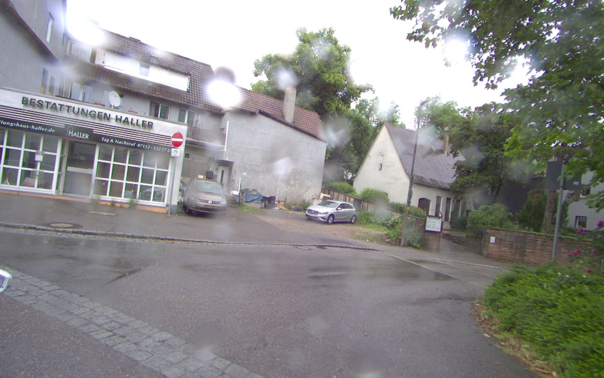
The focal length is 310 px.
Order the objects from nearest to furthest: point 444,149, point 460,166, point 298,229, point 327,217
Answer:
point 298,229, point 327,217, point 460,166, point 444,149

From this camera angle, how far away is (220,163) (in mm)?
25209

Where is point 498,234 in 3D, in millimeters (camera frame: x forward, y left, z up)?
(19802, -12466, -2246)

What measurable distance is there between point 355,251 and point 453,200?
78.3 feet

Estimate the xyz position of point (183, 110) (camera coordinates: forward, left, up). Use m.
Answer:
(23.64, 9.12, 6.39)

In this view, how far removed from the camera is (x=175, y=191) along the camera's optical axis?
13547mm

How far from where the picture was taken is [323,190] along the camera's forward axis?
32122mm

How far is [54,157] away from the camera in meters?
12.2

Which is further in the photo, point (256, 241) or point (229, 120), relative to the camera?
point (229, 120)

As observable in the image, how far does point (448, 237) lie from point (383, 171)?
10595 millimetres

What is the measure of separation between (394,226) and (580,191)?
44.0ft

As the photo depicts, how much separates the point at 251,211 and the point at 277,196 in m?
5.73

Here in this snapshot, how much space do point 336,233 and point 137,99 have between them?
1670 centimetres

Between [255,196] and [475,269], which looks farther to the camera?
[255,196]

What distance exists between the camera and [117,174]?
13.0 meters

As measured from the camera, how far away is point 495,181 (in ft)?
85.6

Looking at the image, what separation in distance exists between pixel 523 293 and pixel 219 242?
7.35m

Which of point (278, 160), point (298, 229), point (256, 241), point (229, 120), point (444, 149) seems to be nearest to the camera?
point (256, 241)

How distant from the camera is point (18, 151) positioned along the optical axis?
11.9m

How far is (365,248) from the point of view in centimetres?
1401

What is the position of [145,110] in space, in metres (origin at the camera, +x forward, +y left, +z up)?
(22.16, 11.25, 5.96)

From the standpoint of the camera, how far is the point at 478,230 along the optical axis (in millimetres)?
21198
